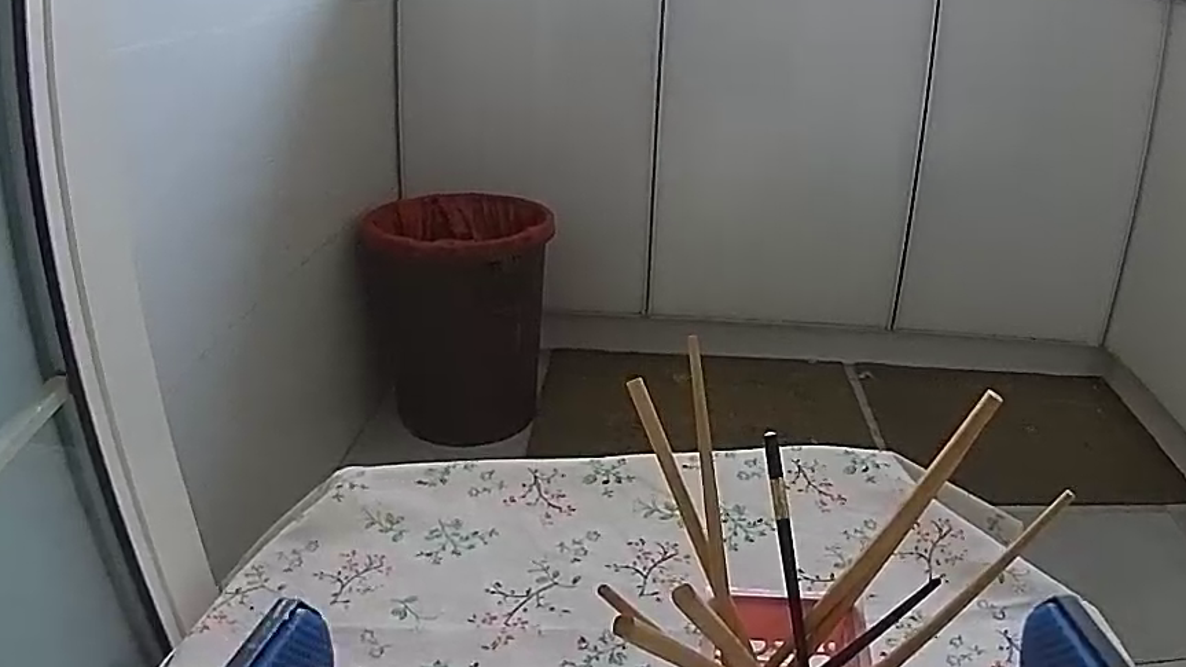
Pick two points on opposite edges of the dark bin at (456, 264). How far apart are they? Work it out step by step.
Physical size ≈ 22.3 cm
Edges: (375, 319), (539, 319)
Size in the image = 539 - 375 = 164 px
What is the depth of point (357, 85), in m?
1.034
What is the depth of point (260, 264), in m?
0.812
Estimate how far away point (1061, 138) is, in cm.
120.4
